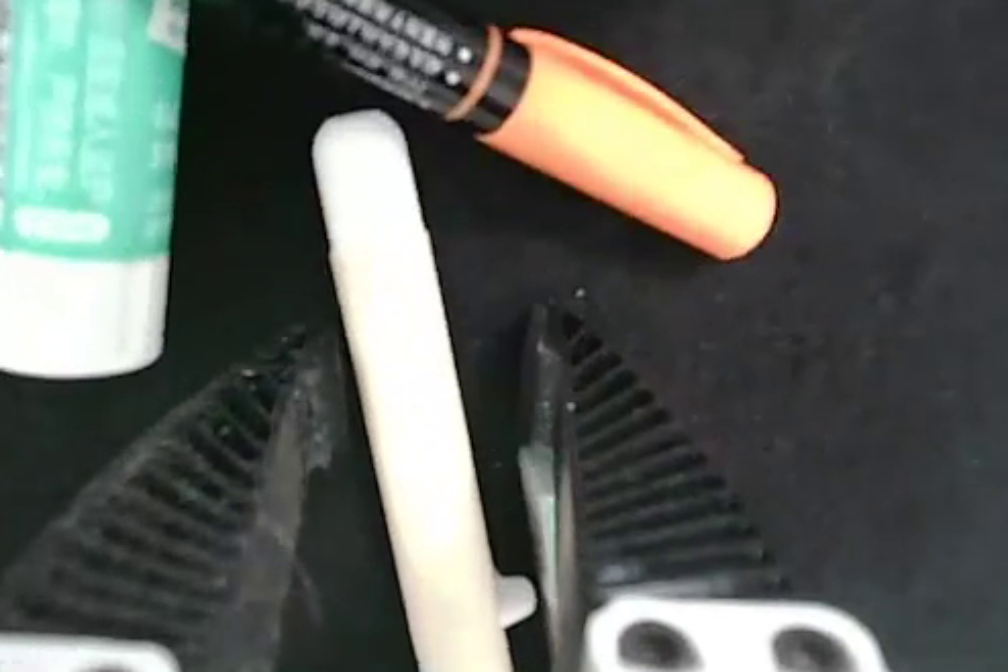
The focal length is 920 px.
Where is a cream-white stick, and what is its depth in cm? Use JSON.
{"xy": [386, 229], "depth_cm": 11.6}
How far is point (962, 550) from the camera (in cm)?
14.4
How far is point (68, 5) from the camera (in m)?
0.094
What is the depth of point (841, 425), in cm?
13.8
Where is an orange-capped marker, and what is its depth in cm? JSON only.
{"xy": [398, 17], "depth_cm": 9.8}
